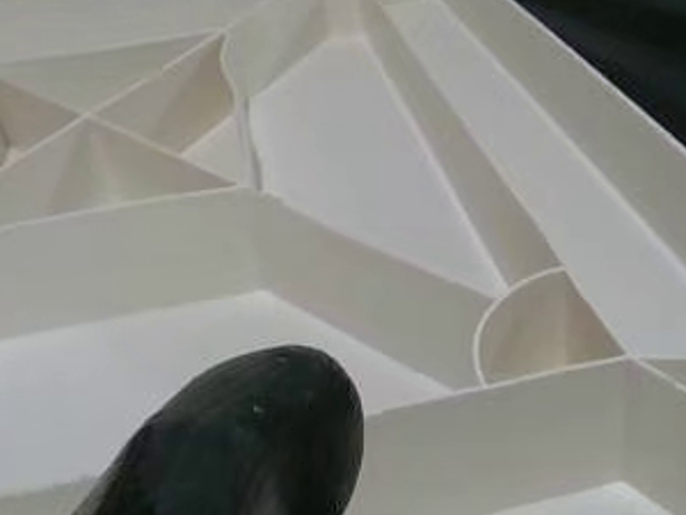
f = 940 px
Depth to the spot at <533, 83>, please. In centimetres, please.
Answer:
Maybe 35.4 centimetres.
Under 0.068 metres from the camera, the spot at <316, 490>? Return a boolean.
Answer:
False
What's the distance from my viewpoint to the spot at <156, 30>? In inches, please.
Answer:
That's 18.3 inches.
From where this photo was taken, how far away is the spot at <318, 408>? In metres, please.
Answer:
0.090 metres or so.
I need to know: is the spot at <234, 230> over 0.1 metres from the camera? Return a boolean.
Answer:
True
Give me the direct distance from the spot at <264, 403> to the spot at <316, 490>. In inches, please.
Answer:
Best guess: 0.5 inches.
